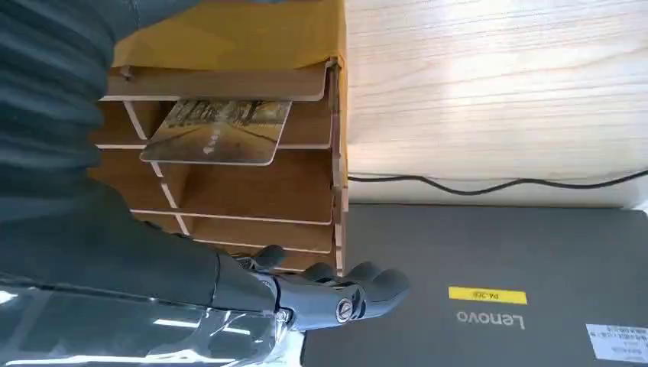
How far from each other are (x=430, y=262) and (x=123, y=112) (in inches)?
12.53

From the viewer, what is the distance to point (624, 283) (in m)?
0.318

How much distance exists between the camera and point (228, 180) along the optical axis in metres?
0.218

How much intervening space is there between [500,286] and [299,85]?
0.305m

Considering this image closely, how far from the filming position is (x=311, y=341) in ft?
1.104

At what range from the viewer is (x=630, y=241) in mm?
340

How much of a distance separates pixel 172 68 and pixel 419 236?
314mm

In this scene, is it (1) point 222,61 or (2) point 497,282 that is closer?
(1) point 222,61

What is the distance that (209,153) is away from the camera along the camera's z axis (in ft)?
0.425

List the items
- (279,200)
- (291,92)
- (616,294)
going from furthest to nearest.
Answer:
(616,294)
(279,200)
(291,92)

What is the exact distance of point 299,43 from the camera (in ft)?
0.520

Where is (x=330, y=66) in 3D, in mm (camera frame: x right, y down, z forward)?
(3, -55, 153)

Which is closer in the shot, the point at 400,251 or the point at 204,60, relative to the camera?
the point at 204,60

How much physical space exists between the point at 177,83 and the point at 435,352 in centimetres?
31.3

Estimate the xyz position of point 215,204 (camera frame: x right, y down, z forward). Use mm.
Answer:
(-69, 12, 209)

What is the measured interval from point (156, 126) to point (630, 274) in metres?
0.433

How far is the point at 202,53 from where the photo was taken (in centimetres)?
16.3

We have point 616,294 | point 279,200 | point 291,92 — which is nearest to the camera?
point 291,92

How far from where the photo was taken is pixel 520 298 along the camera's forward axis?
326 millimetres

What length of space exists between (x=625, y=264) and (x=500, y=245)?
11.3cm

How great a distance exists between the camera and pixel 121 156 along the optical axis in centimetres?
22.9

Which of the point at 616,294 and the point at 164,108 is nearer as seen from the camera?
the point at 164,108

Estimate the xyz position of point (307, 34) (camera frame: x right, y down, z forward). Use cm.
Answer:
(-0.8, -7.3, 15.9)
